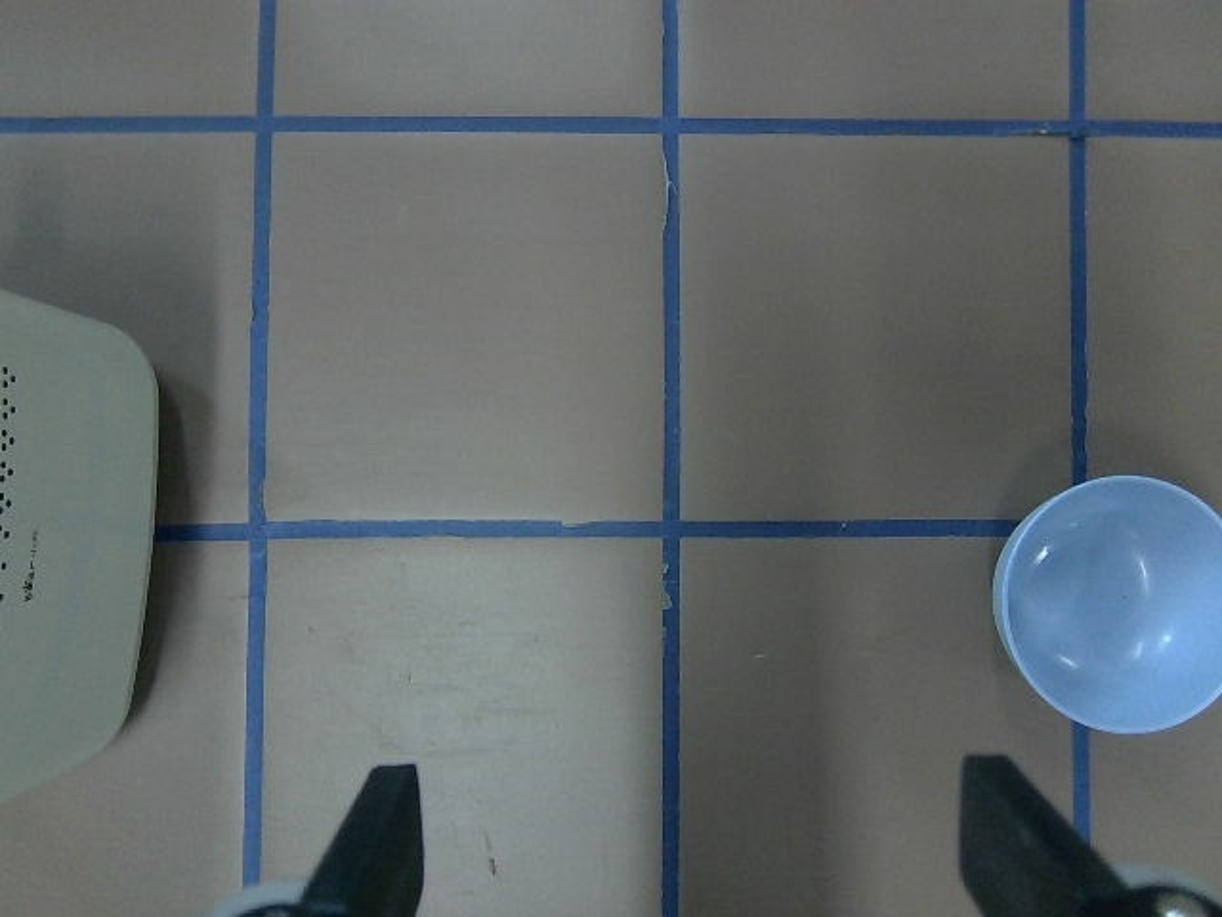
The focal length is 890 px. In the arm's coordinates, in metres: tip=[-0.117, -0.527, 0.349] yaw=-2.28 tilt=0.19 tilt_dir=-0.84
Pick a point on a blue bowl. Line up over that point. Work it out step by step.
Blue bowl: pixel (1110, 574)
Going straight down, the gripper lands at: (630, 606)
Gap right in the image ~ 0.280 m
Gap up in the image ~ 0.012 m
Image right, in the arm's axes = (cos(yaw), sin(yaw)) = (cos(-2.28), sin(-2.28)) = (-0.651, -0.759)
Image up, in the arm's axes = (-sin(yaw), cos(yaw)) = (0.759, -0.651)
Move = gap right * image right + gap up * image up = 0.280 * (-0.651, -0.759) + 0.012 * (0.759, -0.651) = (-0.173, -0.220) m
New position = tip + move = (-0.117, -0.527) + (-0.173, -0.220) = (-0.290, -0.747) m
Length of the move = sqrt((-0.173)**2 + (-0.220)**2) = 0.280 m
Lined up to begin with (within 0.02 m)? 0.280 >= 0.02, so no
